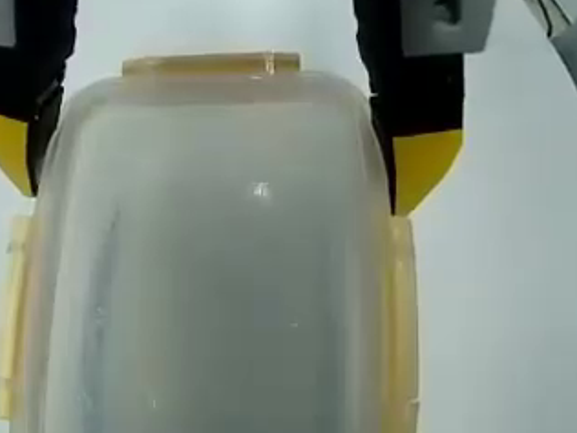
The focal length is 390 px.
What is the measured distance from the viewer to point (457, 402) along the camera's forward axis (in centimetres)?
15.6

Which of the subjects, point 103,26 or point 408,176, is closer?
point 408,176

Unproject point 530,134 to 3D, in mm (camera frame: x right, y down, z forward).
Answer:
(168, -61, 223)

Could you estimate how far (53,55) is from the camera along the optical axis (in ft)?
0.257

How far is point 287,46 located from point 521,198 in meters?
0.168

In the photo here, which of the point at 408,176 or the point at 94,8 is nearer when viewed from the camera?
the point at 408,176

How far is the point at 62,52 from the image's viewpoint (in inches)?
3.21

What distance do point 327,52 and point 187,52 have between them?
8.8 centimetres

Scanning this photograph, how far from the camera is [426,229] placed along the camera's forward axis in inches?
7.38

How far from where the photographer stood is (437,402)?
155mm

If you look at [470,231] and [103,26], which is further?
[103,26]

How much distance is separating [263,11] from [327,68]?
0.068 m

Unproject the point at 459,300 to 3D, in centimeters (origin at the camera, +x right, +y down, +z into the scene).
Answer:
(8.6, 3.8, 17.5)

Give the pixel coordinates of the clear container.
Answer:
(207, 351)

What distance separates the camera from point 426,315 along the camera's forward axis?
170 millimetres

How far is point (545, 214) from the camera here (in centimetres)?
20.0

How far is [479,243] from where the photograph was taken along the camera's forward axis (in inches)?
7.37

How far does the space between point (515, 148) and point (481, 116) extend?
3.0cm
